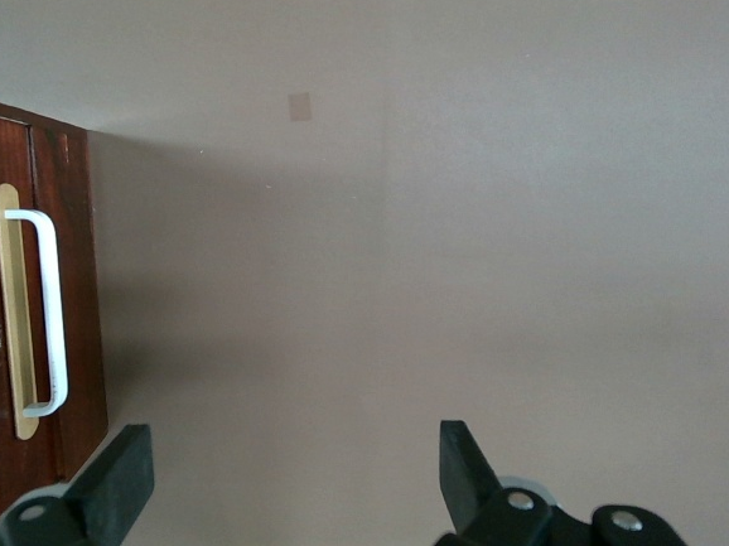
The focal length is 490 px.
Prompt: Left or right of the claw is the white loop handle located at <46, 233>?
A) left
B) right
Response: A) left

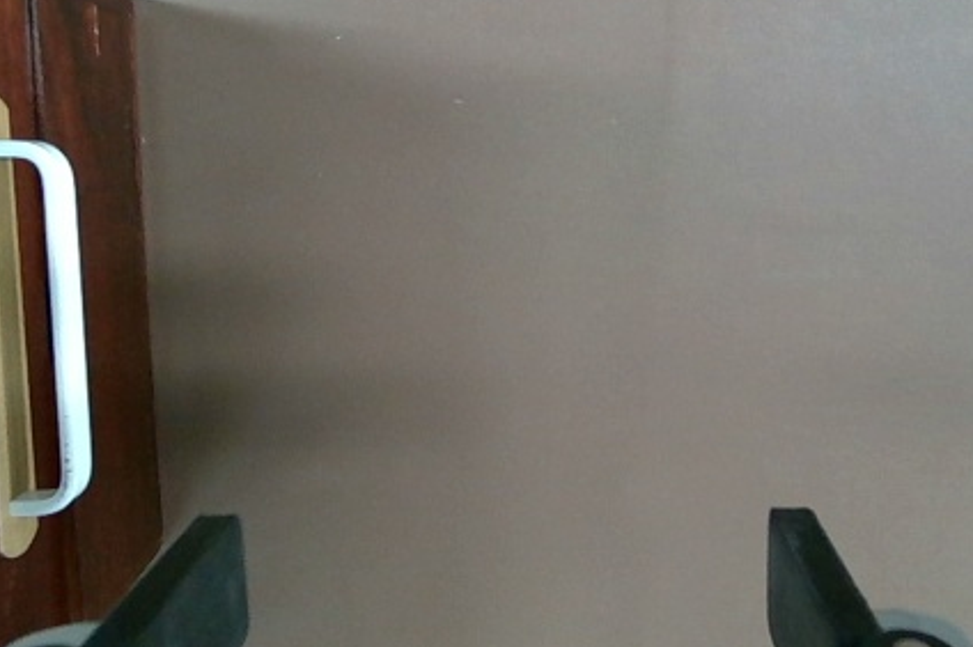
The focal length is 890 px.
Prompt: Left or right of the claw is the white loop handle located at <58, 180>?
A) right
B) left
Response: B) left

